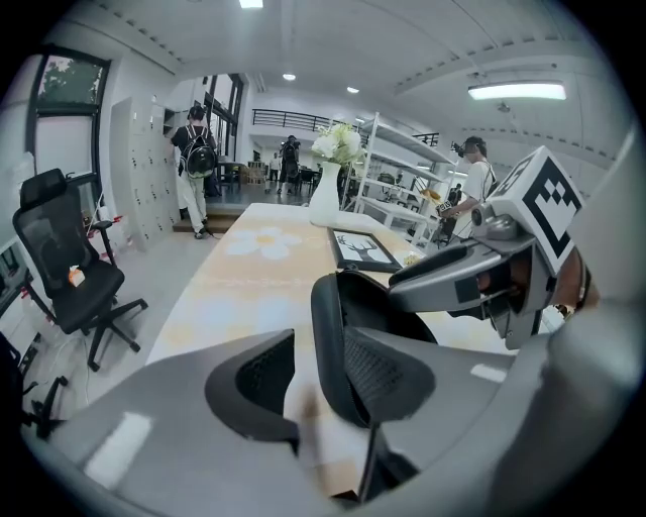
From where the camera sits, does pixel [270, 207] lie nearer than pixel [294, 225]? Answer: no
camera to pixel [406, 177] longer than camera to pixel [271, 381]? Answer: yes
From this vantage point, how far off is pixel [233, 193] in millimeters? Just the number. Answer: 3309
Give me the range from the camera to pixel [428, 162]. I need it in millimeters. Just the number. Answer: 2513
Could you work out the distance between pixel [271, 381] and pixel [406, 177] in millimeters? Just the number. Answer: 3646
Please report the distance between the lens and pixel [332, 235]. I need it in millimeters. Just the number. Answer: 408
What distance is there between pixel [270, 207] and pixel [428, 162] in millimeters? Just the number. Answer: 3615
